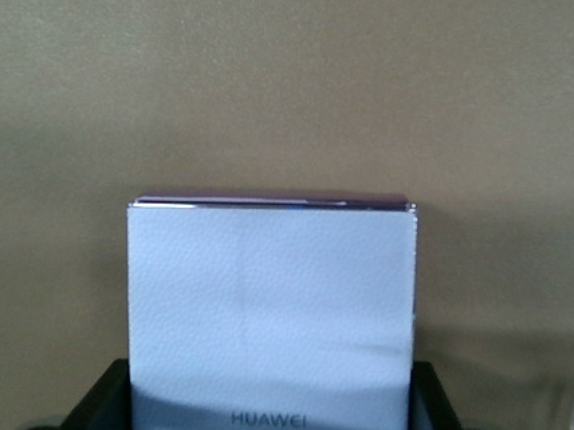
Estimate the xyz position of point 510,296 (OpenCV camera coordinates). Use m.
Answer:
(0.070, 0.026, 0.160)

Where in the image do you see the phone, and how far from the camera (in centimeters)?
[271,338], 13.3 centimeters

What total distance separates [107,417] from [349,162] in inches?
3.74

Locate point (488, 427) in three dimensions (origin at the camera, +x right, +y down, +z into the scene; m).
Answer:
(0.065, 0.069, 0.166)

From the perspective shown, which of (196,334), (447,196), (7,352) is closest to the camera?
(196,334)

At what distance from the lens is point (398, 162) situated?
156 mm

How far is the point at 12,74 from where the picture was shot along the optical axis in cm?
16.1

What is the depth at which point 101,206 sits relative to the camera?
16.6cm

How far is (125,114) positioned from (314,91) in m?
0.058

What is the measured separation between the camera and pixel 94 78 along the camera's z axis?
159 millimetres

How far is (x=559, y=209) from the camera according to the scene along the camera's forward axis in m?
0.155

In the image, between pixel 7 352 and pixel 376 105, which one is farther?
pixel 7 352

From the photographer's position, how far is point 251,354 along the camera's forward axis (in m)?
0.134

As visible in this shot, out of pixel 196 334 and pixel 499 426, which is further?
pixel 499 426

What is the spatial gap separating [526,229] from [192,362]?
0.105 metres

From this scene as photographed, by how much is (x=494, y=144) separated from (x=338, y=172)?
48 mm

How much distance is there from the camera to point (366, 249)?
12.9 cm

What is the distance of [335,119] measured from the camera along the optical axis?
0.155 meters
